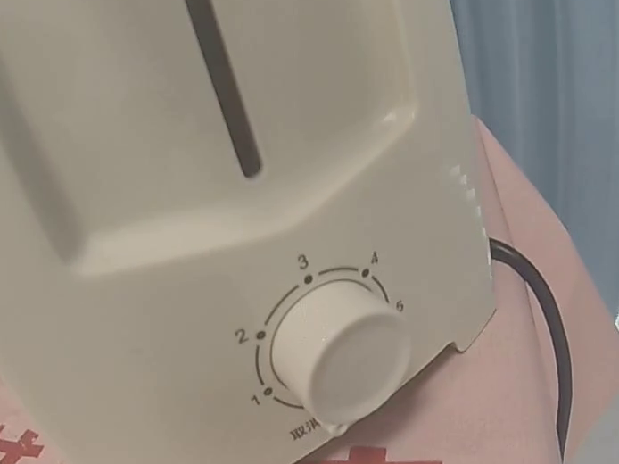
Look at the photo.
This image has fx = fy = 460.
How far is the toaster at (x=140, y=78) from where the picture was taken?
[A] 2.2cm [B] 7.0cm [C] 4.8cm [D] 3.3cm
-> B
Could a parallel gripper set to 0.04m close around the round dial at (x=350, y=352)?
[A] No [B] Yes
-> B
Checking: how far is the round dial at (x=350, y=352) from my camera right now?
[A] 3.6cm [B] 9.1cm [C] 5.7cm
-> B
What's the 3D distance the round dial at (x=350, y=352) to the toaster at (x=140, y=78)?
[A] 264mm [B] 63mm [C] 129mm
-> B
